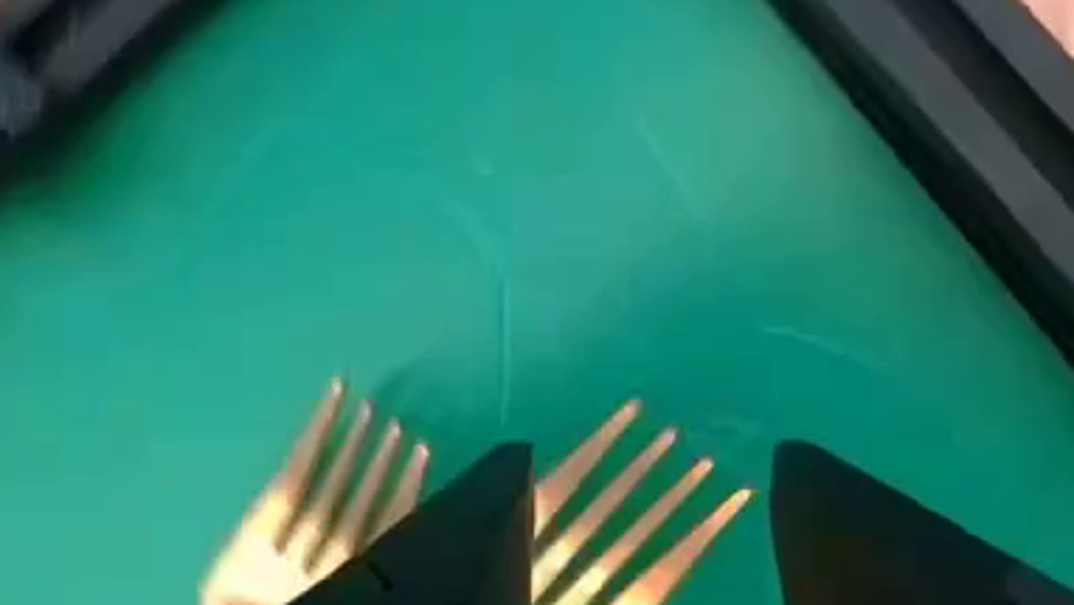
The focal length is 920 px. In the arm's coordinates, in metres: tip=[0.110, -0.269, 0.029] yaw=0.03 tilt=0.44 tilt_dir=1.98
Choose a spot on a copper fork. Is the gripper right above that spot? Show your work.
Copper fork: at (310, 530)
Going straight down, the gripper lands at: (674, 456)
Error right in the picture ≈ -0.056 m
Error up in the picture ≈ -0.012 m
Picture right, in the arm's axes = (cos(yaw), sin(yaw)) = (cos(0.03), sin(0.03)) = (1.000, 0.030)
Picture up, in the arm's axes = (-sin(yaw), cos(yaw)) = (-0.030, 1.000)
Move = error right * picture right + error up * picture up = -0.056 * (1.000, 0.030) + (-0.012) * (-0.030, 1.000) = (-0.056, -0.014) m
Target = tip + move = (0.110, -0.269) + (-0.056, -0.014) = (0.054, -0.283) m
Length of the move = sqrt((-0.056)^2 + (-0.014)^2) = 0.058 m
Lined up (within 0.02 m)? 0.058 >= 0.02, so no
